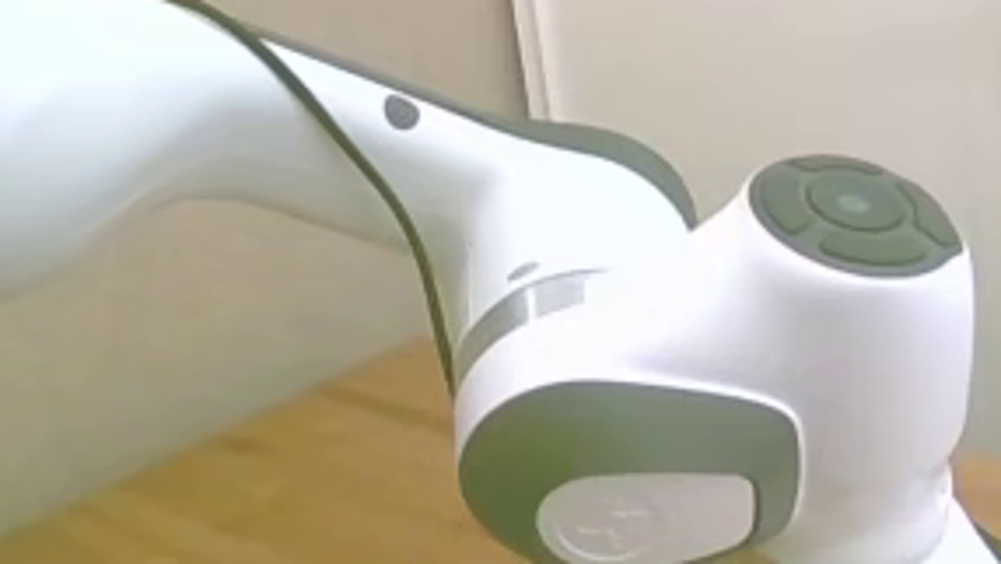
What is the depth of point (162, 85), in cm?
40.3
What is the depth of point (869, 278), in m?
0.412
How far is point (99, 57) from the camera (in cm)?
37.5
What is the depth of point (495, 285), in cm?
47.1
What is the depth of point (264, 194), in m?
0.486
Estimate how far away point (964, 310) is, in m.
0.432
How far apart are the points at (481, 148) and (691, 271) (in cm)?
11.4
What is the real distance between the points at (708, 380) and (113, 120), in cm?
19.0
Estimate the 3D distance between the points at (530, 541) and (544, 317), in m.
0.071
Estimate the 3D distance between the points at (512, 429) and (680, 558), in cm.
7.2
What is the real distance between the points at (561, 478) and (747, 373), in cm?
6.6
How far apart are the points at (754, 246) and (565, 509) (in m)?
0.101
